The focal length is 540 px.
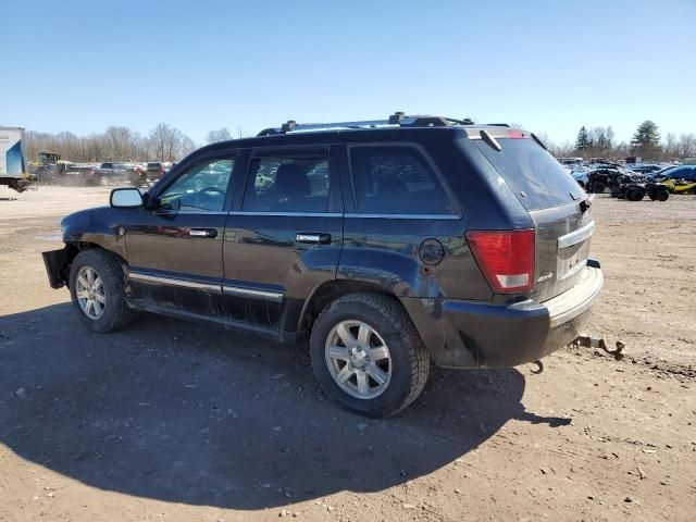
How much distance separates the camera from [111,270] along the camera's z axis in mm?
5152

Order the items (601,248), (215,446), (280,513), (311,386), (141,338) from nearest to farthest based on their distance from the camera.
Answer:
(280,513) < (215,446) < (311,386) < (141,338) < (601,248)

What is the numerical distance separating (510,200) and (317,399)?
78.0 inches

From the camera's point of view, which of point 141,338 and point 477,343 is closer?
point 477,343

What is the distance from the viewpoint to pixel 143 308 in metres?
4.99

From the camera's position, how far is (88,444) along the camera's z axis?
3375 mm

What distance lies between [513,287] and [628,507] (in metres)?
1.25

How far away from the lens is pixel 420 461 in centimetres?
316

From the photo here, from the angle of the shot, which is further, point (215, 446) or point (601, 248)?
point (601, 248)

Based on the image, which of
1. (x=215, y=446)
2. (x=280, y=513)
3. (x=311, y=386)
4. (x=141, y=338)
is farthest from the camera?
(x=141, y=338)

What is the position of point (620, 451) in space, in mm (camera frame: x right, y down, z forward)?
(1633, 1144, 3213)

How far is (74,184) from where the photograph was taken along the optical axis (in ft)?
158

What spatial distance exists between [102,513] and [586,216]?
11.8 ft

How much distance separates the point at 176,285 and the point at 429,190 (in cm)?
246

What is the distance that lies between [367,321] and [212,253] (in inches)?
60.9

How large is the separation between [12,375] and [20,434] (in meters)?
1.10

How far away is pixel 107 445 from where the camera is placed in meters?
3.37

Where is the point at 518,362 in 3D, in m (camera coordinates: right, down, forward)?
(1.03, 0.61, 3.23)

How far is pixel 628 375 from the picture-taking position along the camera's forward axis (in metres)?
4.25

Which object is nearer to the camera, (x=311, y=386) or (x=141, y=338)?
(x=311, y=386)

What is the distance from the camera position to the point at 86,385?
420 cm

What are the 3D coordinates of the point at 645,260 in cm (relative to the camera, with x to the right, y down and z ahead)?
(500, -1, 900)

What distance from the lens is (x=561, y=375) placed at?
14.1 feet
